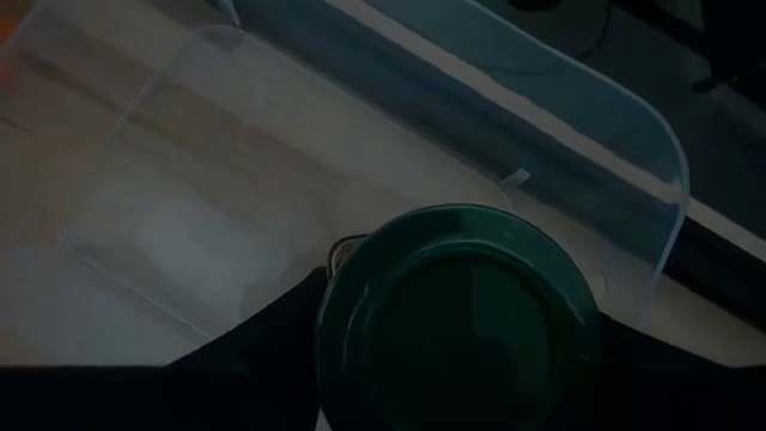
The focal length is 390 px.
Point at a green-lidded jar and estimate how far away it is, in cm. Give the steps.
Position in the image: (459, 331)
Endpoints: (318, 317), (597, 317)
Apparent size = 597 − 318 = 279 px
Actual size ≈ 4.9 cm
Distance = focal length × actual size ÷ apparent size = 390 × 4.9 ÷ 279 = 6.8 cm
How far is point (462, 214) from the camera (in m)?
0.069
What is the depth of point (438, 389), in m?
0.065
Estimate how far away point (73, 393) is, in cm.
3.5
